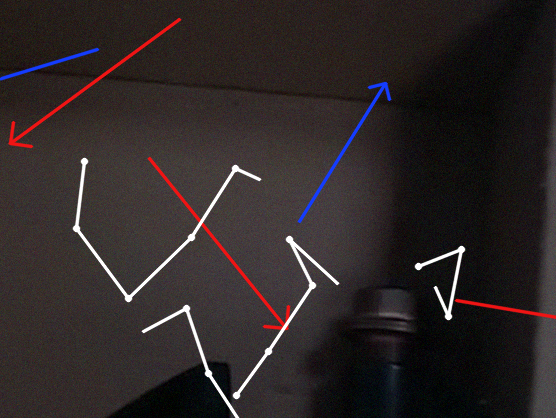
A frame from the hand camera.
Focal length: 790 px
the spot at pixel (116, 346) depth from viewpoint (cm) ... 17.9
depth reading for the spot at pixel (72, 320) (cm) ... 18.2
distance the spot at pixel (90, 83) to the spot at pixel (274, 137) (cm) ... 5.1
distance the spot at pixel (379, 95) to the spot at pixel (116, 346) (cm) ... 8.6
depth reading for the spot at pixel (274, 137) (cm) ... 19.4
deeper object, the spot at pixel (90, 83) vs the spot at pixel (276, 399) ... spot at pixel (90, 83)
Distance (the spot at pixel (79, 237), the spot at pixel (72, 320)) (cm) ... 2.0
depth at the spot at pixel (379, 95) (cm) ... 19.2
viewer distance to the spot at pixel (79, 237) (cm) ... 19.0
